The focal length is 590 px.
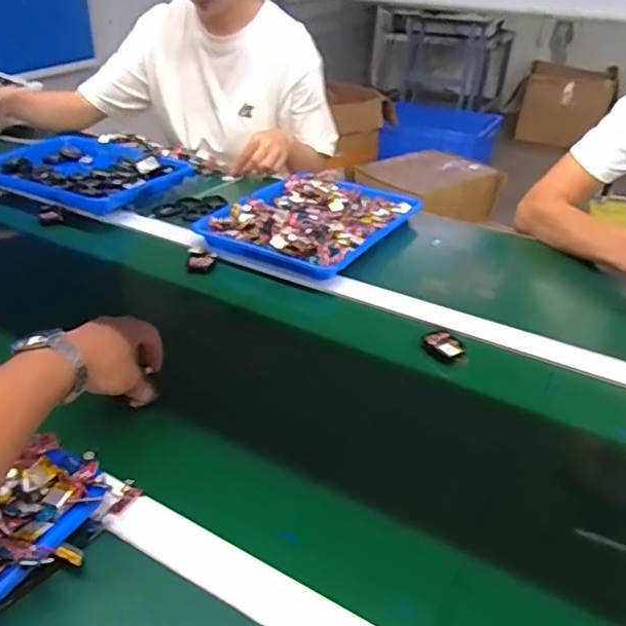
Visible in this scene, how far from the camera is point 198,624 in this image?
1.235ft

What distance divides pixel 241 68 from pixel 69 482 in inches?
38.32

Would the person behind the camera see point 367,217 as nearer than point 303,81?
Yes

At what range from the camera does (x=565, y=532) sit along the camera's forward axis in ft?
3.16

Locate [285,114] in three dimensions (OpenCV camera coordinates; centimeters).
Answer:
(-6.0, -38.9, 123.8)

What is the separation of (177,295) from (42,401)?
720mm

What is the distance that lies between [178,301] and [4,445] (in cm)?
76.3

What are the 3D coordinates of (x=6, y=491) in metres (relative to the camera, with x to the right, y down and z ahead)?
(-0.235, 0.137, 0.422)

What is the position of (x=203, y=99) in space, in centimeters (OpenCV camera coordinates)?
(-23.2, -43.2, 126.7)

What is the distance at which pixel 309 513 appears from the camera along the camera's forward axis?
47.5 centimetres

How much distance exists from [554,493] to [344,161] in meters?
1.86

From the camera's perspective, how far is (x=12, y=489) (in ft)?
1.39

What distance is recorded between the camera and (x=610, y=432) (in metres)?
0.57

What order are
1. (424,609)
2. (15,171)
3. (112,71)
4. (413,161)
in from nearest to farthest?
(424,609) → (15,171) → (112,71) → (413,161)

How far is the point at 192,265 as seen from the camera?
0.81 metres

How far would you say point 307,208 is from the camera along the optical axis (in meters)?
0.98

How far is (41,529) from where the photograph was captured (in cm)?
39.7

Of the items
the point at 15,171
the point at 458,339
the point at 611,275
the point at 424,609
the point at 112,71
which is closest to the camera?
the point at 424,609

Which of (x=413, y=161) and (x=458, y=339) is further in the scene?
(x=413, y=161)

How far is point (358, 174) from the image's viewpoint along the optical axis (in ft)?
8.31

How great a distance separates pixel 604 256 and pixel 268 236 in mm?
458

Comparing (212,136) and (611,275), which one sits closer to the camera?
(611,275)

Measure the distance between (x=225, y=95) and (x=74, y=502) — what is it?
1.00m
